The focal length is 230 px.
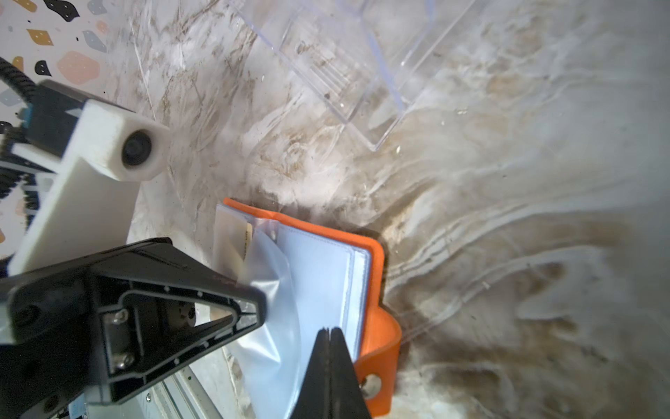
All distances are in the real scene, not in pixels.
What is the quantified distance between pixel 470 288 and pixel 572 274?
0.03 m

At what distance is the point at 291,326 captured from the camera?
0.14 metres

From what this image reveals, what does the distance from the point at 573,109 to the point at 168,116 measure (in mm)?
337

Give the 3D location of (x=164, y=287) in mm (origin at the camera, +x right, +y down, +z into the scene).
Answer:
(-83, 37, 116)

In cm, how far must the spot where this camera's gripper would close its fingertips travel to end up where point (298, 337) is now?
4.8

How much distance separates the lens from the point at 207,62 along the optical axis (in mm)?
215

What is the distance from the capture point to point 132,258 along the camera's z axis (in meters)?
0.12

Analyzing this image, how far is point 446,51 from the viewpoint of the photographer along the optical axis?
0.10 m

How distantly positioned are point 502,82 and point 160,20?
1.223ft

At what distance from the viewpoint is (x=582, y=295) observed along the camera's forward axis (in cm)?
7.4

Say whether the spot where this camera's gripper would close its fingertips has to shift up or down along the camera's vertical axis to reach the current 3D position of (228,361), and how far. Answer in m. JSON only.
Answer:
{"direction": "down", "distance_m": 0.071}

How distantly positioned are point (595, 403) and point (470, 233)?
0.06 metres

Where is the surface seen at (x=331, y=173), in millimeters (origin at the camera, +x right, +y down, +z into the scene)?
(0, -18, 132)

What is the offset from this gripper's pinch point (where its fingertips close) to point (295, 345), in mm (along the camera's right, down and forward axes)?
(-19, 23, 40)

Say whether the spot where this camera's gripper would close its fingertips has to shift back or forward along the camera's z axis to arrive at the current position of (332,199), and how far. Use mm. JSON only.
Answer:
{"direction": "forward", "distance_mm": 37}

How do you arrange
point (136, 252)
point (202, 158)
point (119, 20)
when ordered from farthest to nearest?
1. point (119, 20)
2. point (202, 158)
3. point (136, 252)

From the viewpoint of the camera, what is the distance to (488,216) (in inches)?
3.47

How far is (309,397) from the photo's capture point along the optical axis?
6.2cm

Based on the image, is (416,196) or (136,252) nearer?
(416,196)

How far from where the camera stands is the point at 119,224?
0.14 meters

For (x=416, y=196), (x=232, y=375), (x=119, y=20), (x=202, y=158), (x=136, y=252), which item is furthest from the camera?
(x=119, y=20)

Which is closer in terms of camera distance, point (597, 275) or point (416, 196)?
point (597, 275)

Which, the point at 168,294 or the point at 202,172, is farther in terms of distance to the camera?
the point at 202,172

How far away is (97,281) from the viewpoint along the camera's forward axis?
0.353 ft

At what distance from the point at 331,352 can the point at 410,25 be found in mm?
129

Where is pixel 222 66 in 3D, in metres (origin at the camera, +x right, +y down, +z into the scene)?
(-0.093, -0.112, 0.199)

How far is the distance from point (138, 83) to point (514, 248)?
18.11 inches
